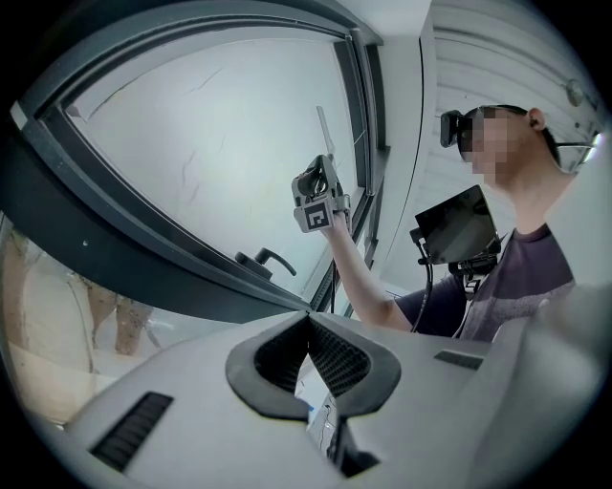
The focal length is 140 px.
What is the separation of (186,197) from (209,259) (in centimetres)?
10.0

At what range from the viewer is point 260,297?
284mm

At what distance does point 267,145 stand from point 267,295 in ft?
1.066

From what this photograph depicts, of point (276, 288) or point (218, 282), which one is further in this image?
point (276, 288)

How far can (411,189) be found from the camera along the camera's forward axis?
142.0cm

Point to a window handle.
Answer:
[264,260]

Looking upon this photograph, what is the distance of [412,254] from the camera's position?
8.034 feet

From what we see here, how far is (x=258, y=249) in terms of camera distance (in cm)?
33.1

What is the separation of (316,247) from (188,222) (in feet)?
1.588

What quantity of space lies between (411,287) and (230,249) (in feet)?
16.169

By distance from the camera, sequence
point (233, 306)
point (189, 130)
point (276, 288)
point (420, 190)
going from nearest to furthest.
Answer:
point (189, 130), point (233, 306), point (276, 288), point (420, 190)

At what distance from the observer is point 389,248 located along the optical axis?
255.8 centimetres

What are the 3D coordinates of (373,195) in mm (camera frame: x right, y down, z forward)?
(421, -293, 837)

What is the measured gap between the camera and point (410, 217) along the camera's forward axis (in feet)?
6.199

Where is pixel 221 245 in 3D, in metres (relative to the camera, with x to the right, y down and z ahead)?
(-0.158, 0.008, 0.246)

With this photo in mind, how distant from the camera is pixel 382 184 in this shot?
1517mm

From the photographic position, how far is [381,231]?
2.247 meters

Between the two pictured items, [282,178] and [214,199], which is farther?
[282,178]
